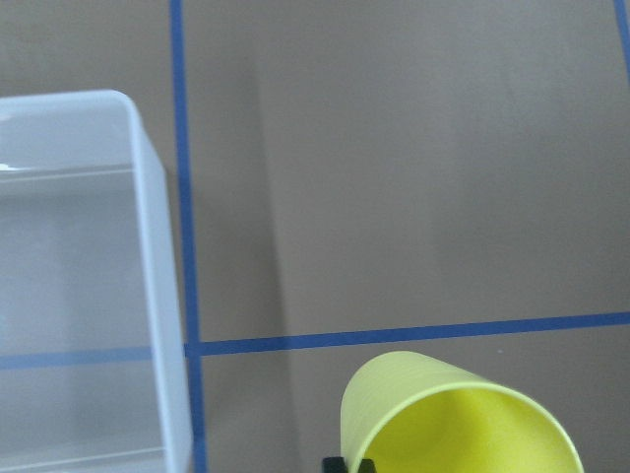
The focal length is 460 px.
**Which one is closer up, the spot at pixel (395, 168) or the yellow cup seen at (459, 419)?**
The yellow cup seen at (459, 419).

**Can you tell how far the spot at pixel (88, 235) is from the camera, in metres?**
0.345m.

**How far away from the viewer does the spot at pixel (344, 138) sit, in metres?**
0.375m.

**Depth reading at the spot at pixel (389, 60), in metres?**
0.389m.

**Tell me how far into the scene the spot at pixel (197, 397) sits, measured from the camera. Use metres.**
0.340m.

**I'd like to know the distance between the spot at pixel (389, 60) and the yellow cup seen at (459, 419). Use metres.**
0.290m.

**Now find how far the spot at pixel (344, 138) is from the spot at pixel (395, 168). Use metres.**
0.049m.

